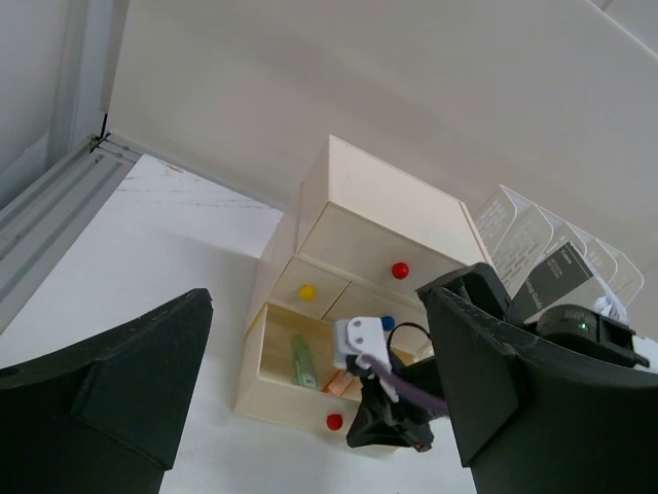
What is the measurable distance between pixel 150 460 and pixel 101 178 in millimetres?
644

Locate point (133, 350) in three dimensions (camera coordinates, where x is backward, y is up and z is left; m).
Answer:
(-0.093, -0.023, 0.046)

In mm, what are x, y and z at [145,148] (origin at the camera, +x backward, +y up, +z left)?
(-729, 190, 340)

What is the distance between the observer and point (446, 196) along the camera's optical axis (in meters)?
0.58

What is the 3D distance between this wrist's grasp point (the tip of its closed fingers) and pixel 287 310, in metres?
0.35

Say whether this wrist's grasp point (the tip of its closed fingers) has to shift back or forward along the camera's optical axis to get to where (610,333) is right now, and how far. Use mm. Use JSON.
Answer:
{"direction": "forward", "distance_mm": 171}

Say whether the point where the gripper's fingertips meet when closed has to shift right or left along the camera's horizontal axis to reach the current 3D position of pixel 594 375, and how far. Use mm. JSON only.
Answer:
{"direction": "right", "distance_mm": 49}

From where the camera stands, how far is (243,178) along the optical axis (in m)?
0.78

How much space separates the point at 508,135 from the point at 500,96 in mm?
77

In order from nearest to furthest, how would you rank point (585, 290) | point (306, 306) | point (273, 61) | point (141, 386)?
point (141, 386) → point (306, 306) → point (585, 290) → point (273, 61)

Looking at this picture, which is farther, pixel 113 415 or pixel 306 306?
pixel 306 306

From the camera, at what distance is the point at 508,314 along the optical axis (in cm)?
35.1

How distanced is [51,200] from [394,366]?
517 mm

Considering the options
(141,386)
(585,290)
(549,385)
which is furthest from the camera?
(585,290)

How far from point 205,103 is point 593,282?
0.69 meters

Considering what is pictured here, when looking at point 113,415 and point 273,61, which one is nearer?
point 113,415

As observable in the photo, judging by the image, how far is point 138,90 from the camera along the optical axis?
2.205 ft

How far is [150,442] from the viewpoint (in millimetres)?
102

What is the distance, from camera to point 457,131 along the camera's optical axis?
28.37 inches

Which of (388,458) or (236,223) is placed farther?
(236,223)

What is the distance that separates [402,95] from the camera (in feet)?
2.23

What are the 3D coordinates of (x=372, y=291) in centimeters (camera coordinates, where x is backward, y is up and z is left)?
(-47.5, -4.6, -4.8)

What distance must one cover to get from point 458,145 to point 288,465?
1.949ft

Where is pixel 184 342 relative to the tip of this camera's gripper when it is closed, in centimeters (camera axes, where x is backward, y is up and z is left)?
(2.5, -1.1, 4.0)

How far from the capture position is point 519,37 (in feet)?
2.05

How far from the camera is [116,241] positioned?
54.0 cm

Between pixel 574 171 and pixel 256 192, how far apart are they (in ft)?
2.02
